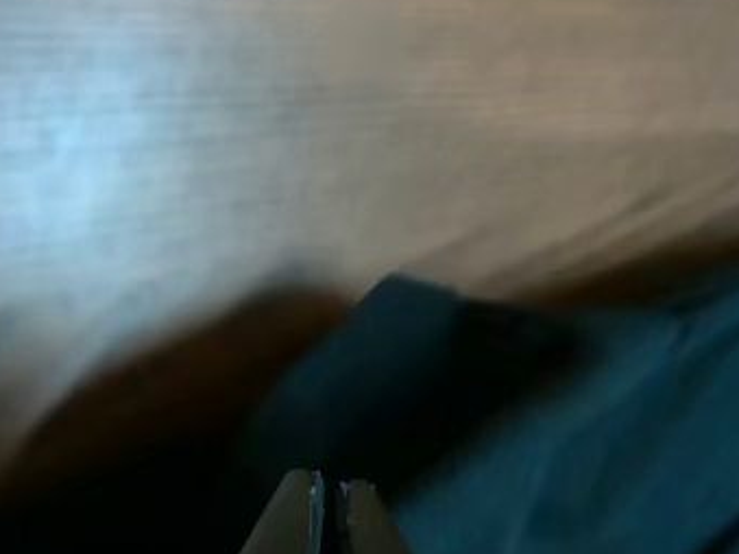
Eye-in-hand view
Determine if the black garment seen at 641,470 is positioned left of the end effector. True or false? False
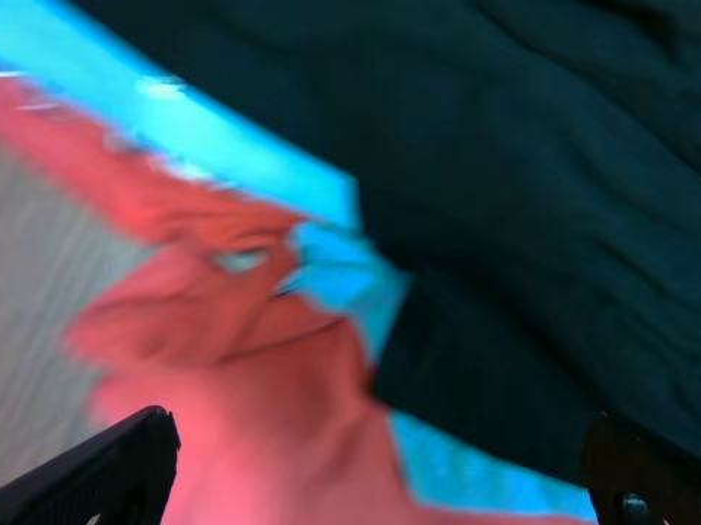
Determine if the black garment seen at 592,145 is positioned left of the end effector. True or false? False
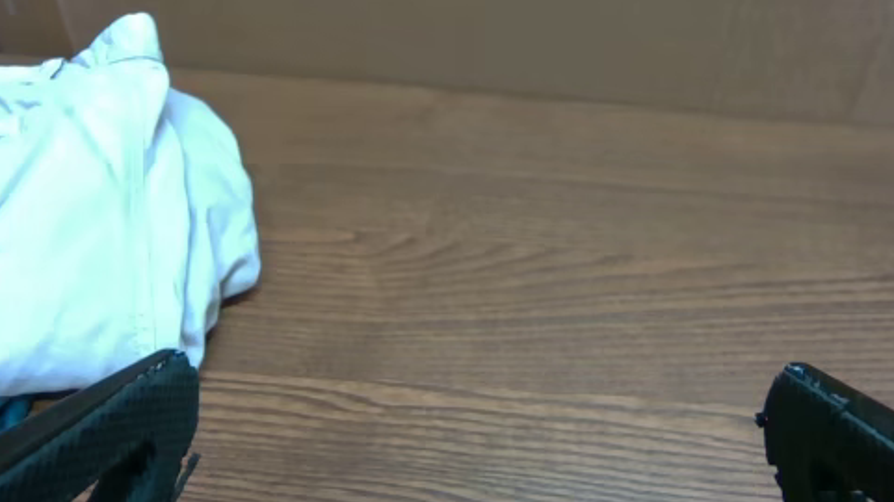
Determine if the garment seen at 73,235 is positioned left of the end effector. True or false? True
